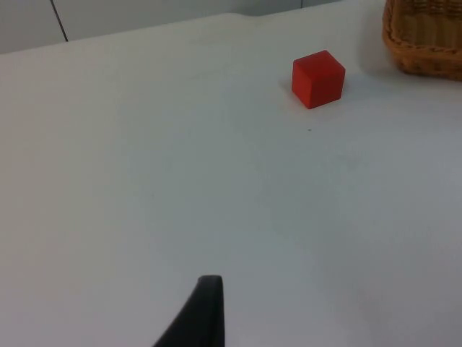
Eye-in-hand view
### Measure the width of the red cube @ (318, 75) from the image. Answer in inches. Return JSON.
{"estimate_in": 2.9}

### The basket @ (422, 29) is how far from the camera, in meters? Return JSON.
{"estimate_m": 0.661}

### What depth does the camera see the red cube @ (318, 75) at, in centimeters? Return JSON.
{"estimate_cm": 54.8}

